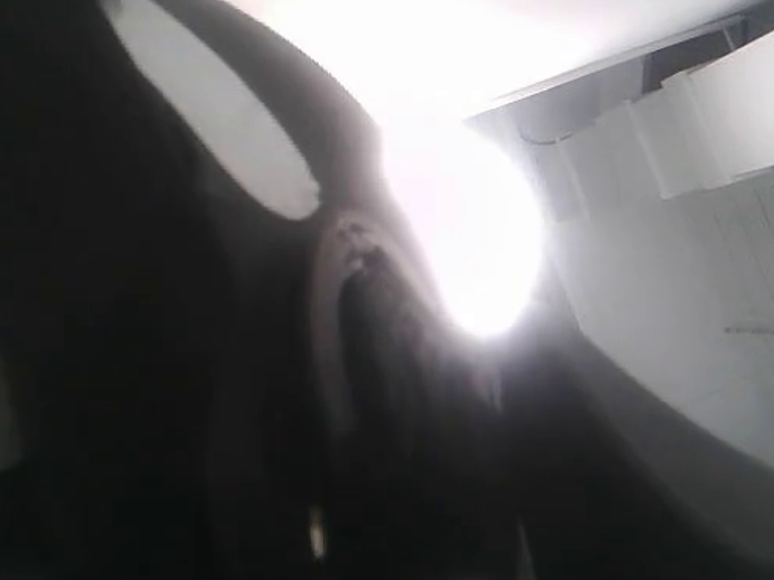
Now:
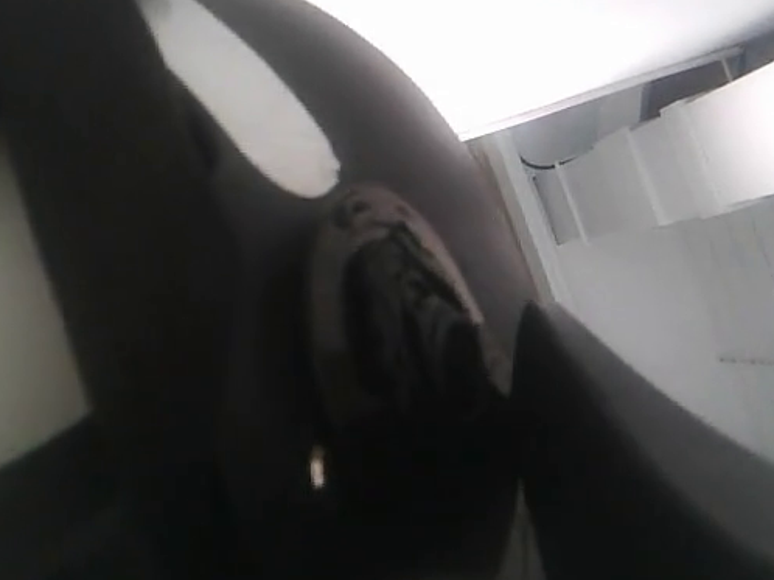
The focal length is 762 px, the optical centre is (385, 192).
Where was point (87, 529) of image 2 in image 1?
on the gripper
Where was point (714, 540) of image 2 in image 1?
on the gripper
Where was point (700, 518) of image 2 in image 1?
on the gripper
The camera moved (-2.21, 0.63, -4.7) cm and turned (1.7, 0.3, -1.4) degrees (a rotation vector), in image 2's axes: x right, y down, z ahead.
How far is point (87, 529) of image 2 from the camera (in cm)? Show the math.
Match in image 1: it moves with the camera, so can't triangulate
Estimated depth ≈ 5.8 cm
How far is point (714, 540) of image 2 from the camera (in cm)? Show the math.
Match in image 1: it moves with the camera, so can't triangulate
Estimated depth ≈ 5.9 cm
